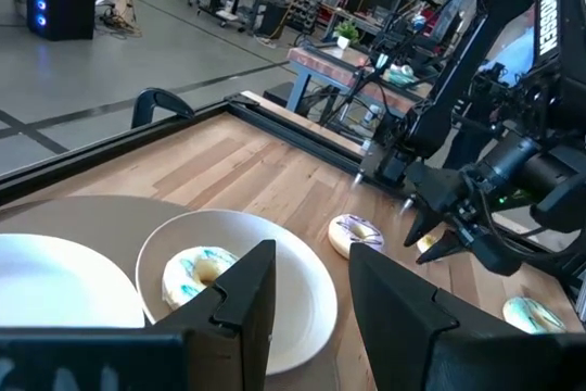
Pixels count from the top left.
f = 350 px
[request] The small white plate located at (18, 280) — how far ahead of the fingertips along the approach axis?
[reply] 15.4cm
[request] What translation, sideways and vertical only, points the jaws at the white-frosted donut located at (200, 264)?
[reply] 9.4cm left, 11.5cm down
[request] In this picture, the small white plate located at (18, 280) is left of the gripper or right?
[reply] left
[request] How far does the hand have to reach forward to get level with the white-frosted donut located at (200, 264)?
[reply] 19.5cm
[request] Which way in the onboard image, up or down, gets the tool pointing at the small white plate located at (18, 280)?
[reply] down
